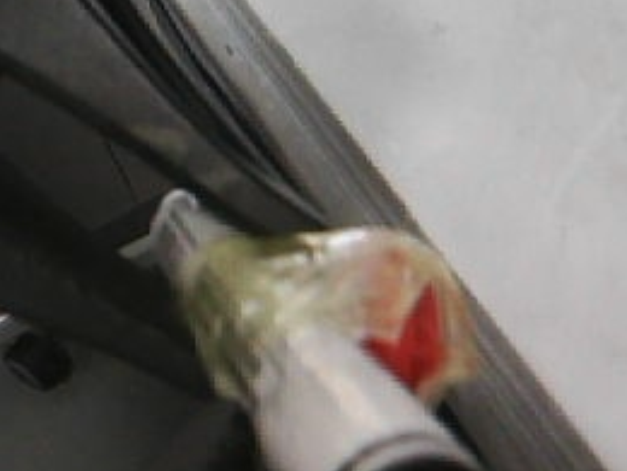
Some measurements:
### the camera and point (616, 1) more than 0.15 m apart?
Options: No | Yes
Yes

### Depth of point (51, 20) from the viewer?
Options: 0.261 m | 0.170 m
0.170 m

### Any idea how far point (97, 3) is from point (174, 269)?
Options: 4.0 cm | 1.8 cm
4.0 cm

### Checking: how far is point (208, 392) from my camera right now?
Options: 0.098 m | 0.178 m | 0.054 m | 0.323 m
0.178 m

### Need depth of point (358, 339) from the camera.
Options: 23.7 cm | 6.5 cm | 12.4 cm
12.4 cm

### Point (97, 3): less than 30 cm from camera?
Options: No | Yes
Yes

